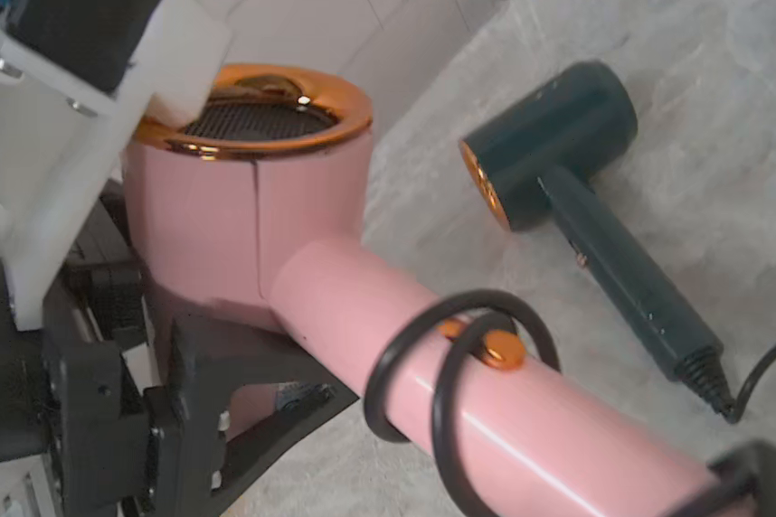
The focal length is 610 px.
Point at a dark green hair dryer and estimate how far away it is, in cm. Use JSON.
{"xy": [534, 155], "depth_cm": 43.9}
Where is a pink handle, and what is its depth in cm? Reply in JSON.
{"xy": [571, 472], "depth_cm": 13.1}
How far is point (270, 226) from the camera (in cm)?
17.6
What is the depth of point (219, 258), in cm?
17.9
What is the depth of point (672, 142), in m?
0.454
